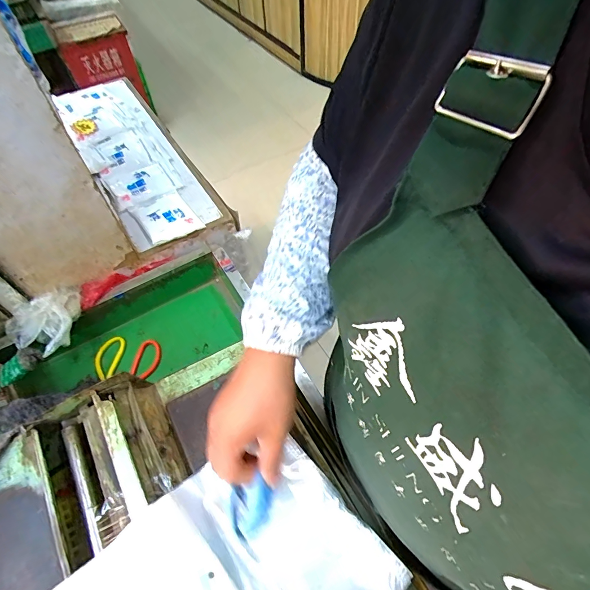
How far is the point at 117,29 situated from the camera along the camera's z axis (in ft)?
6.850

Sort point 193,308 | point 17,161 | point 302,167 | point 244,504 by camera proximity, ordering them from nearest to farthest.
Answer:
1. point 244,504
2. point 302,167
3. point 17,161
4. point 193,308

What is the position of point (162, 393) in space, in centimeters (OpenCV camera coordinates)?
(-17.6, 13.1, 48.1)

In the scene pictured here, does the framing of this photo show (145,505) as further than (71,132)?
No

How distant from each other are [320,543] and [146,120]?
1.173 m

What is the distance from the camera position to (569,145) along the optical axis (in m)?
0.153

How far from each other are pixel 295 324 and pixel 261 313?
3.5cm

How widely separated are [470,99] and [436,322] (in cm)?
11.0

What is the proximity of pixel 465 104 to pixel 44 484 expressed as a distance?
491mm

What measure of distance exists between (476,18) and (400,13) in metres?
0.044

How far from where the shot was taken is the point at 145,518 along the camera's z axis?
34.5cm

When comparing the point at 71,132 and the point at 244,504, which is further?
the point at 71,132

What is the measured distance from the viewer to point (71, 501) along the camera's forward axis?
1.530 ft

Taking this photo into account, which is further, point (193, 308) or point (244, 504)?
point (193, 308)

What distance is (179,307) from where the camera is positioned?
83.0 centimetres

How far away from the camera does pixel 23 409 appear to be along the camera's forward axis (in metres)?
0.552

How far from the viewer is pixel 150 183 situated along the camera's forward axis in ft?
2.880

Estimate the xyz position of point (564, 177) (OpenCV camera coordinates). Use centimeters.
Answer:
(11.5, -5.0, 15.5)

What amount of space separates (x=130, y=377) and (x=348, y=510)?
298 mm

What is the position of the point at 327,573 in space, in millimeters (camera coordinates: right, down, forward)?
(32, 274, 355)

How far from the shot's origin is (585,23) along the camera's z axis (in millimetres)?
144

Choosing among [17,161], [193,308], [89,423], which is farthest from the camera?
[193,308]

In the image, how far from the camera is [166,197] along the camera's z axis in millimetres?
837
